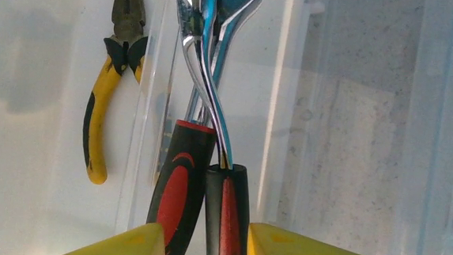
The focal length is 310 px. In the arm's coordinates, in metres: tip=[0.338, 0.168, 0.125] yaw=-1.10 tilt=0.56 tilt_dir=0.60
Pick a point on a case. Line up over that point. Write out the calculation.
Case: at (26, 50)
Where the gripper would land: (209, 228)
Offset right in the image ≈ -0.105 m
Offset up in the image ≈ 0.085 m
Image right, in the arm's axes = (cos(yaw), sin(yaw)) = (cos(-1.10), sin(-1.10)) = (0.454, -0.891)
Image up, in the arm's axes = (-sin(yaw), cos(yaw)) = (0.891, 0.454)
Move = offset right × image right + offset up × image up = -0.105 × (0.454, -0.891) + 0.085 × (0.891, 0.454) = (0.028, 0.132) m
New position = tip + move = (0.338, 0.168) + (0.028, 0.132) = (0.366, 0.300) m
Length of the move = √(0.028² + 0.132²) = 0.135 m
Lined up before moving (within 0.02 m)? 0.135 ≥ 0.02, so no
